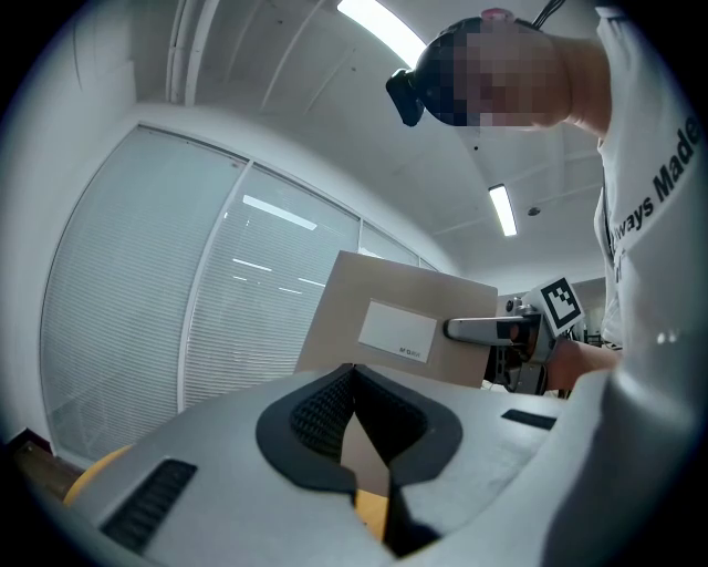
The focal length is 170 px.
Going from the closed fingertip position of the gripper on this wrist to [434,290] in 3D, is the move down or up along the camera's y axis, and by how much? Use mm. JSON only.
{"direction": "up", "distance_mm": 43}

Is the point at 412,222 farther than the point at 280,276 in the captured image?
Yes

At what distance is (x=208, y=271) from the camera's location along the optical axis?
0.79 meters

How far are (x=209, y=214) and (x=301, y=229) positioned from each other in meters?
0.65

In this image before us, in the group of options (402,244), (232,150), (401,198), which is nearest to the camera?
(232,150)

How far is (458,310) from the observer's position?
175mm

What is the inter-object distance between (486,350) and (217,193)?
1447 millimetres

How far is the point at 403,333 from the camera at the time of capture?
0.18 metres

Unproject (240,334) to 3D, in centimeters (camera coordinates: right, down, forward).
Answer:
(-67.4, 31.2, 85.1)

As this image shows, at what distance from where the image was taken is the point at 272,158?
3.720ft

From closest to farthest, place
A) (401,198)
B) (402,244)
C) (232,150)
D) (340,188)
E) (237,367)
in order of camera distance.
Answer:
(237,367) → (232,150) → (340,188) → (402,244) → (401,198)

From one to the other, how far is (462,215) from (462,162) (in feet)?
3.89

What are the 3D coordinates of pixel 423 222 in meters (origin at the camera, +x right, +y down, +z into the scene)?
(1.204, -1.063, 2.730)

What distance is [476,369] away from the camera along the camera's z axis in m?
0.15

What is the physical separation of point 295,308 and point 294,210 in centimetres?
75.1

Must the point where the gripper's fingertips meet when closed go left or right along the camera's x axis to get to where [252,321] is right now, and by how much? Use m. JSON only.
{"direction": "left", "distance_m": 0.630}

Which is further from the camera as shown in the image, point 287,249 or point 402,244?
point 402,244

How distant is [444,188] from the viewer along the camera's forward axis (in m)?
2.44

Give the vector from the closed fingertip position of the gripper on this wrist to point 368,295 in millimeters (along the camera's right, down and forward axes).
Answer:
(9, -38, 89)

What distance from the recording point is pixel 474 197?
2.44 meters

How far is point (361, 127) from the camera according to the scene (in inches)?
68.94

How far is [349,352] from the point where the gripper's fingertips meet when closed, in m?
0.08

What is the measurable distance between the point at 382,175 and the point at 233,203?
200.7cm

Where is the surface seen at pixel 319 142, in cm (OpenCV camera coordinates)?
(-39.0, -153.8, 149.7)

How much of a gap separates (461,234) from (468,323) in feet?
13.57

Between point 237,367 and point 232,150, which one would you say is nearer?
point 237,367

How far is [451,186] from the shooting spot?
237.3cm
